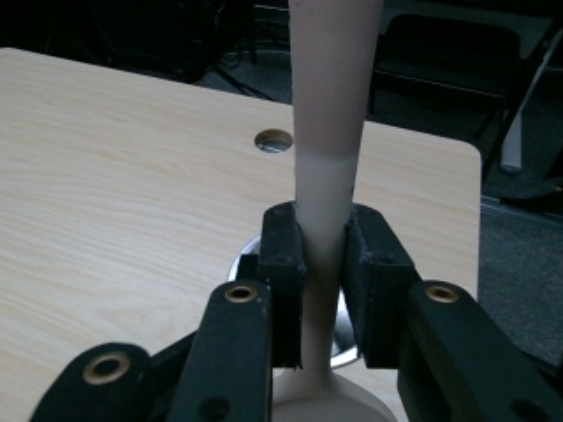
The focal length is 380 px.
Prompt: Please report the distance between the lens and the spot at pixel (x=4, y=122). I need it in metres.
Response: 0.514 m

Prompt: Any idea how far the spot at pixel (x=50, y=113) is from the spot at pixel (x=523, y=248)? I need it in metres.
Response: 1.228 m

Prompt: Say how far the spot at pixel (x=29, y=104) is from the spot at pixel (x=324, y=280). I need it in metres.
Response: 0.602 m

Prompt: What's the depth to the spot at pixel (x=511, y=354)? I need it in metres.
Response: 0.056 m

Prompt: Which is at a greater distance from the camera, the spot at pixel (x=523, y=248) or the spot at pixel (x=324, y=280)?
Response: the spot at pixel (x=523, y=248)

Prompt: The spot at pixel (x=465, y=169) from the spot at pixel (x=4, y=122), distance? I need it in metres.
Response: 0.598 m

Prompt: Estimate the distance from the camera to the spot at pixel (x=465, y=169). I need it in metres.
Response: 0.450 m

